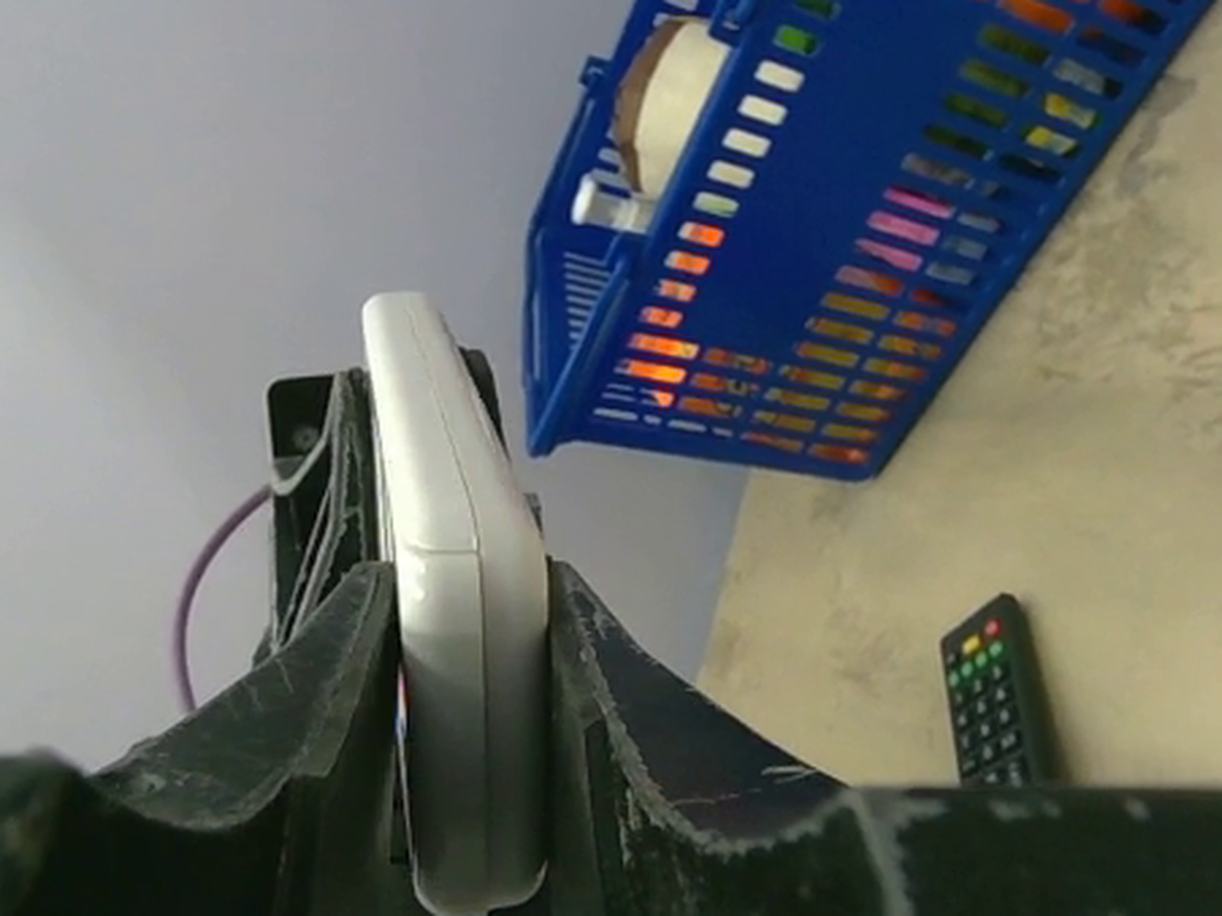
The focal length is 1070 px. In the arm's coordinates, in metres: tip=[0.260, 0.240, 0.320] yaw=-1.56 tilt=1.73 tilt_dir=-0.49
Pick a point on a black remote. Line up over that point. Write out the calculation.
Black remote: pixel (1003, 733)
Where the gripper would land: right of the image
Gap right in the image ≈ -0.111 m
Gap up in the image ≈ 0.240 m
Image right, in the arm's axes = (cos(yaw), sin(yaw)) = (cos(-1.56), sin(-1.56)) = (0.011, -1.000)
Image up, in the arm's axes = (-sin(yaw), cos(yaw)) = (1.000, 0.011)
Move = gap right × image right + gap up × image up = -0.111 × (0.011, -1.000) + 0.240 × (1.000, 0.011) = (0.239, 0.114) m
Target = tip + move = (0.260, 0.240) + (0.239, 0.114) = (0.499, 0.354) m
Length of the move = √(0.239² + 0.114²) = 0.265 m
Lined up before moving (within 0.02 m)? 0.265 ≥ 0.02, so no
